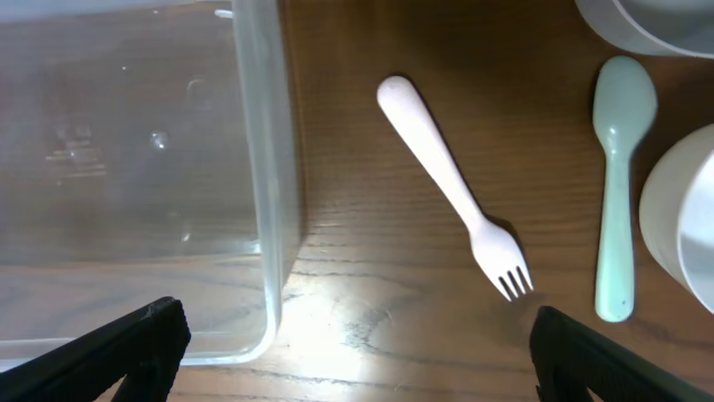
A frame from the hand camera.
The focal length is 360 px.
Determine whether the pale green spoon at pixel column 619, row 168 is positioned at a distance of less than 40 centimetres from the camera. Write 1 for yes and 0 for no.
1
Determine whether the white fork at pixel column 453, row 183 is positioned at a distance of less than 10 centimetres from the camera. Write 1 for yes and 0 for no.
0
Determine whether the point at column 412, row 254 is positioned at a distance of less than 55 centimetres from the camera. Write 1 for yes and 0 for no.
1
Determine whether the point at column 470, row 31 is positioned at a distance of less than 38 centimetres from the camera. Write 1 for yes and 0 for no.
1
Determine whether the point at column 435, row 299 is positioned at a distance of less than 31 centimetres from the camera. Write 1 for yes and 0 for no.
1
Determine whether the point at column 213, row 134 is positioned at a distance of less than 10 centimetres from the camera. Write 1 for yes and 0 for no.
0
